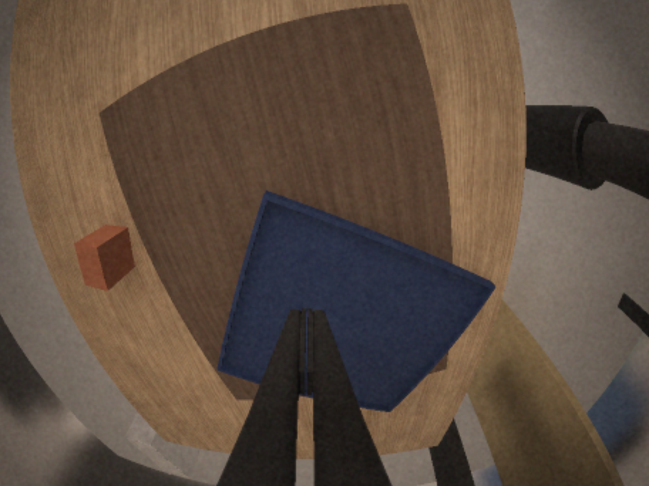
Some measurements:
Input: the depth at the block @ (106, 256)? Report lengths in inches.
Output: 7.5 in
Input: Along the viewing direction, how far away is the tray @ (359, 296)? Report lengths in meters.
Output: 0.248 m
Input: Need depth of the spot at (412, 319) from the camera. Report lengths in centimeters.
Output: 26.0 cm
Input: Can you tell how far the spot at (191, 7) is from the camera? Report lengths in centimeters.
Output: 14.7 cm
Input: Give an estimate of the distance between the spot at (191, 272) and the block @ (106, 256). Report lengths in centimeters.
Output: 8.8 cm
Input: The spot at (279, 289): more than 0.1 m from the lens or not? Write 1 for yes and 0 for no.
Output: 1
